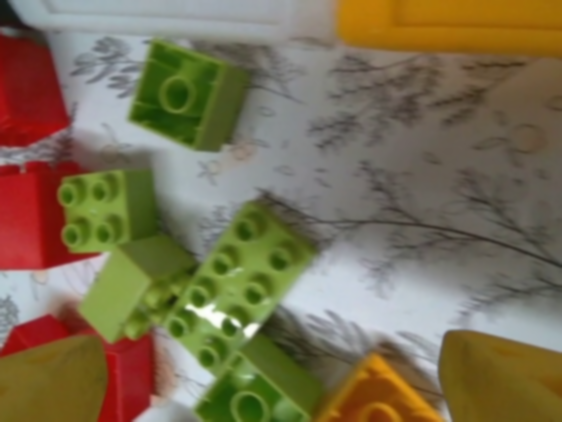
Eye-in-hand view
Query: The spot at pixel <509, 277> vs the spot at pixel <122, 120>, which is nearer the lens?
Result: the spot at pixel <509, 277>
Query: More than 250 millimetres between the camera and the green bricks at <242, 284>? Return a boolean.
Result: false
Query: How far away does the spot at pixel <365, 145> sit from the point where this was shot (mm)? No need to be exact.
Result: about 148 millimetres
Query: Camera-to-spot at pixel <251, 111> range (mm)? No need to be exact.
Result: about 161 millimetres
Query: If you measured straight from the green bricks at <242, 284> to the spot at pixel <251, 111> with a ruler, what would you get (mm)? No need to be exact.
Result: about 65 millimetres
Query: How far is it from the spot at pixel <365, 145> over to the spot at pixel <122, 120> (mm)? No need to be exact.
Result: about 105 millimetres
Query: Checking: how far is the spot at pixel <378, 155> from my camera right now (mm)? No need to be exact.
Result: about 147 millimetres
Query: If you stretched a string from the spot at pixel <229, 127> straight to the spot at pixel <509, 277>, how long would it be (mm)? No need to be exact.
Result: about 108 millimetres
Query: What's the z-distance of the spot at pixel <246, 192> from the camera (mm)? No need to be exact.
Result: about 165 millimetres
